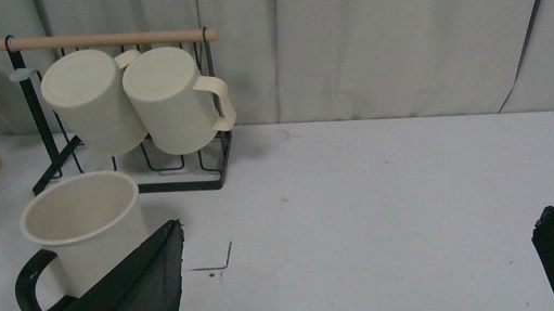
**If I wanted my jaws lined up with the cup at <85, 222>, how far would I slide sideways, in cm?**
left 22.4

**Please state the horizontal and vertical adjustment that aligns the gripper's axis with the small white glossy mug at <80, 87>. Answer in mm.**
left 230; down 108

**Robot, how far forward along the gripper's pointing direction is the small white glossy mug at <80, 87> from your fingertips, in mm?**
306

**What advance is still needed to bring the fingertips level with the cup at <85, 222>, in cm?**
23.8

